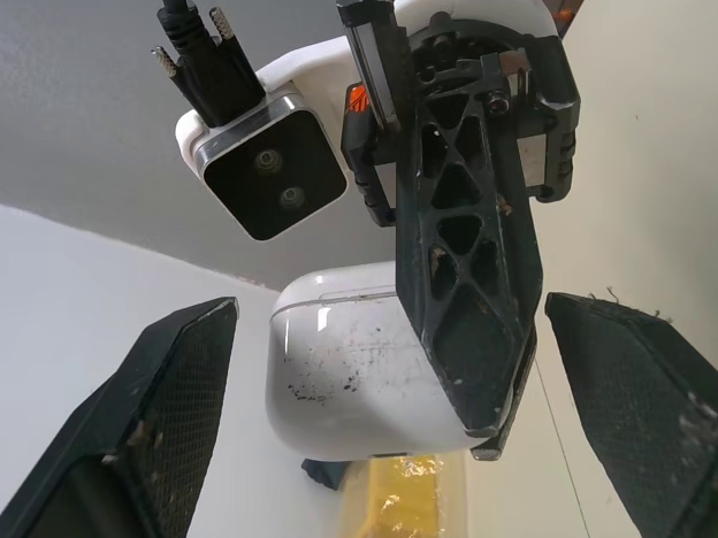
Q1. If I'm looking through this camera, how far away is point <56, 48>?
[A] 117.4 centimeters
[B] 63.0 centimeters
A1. [B]

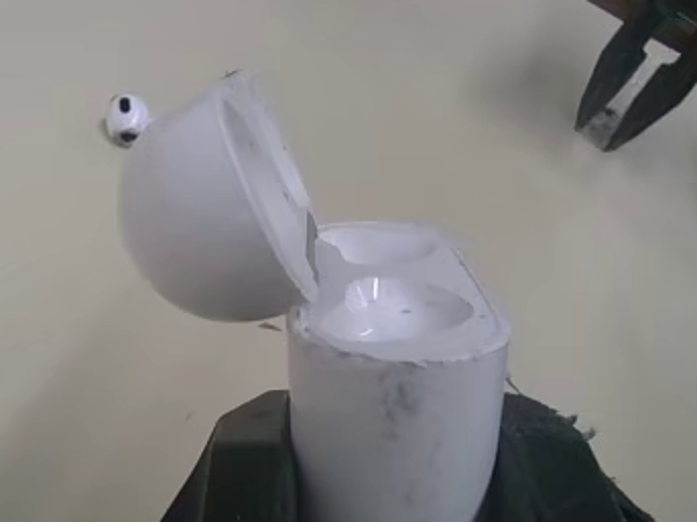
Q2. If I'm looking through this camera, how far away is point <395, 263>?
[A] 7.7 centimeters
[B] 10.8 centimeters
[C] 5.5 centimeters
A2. [A]

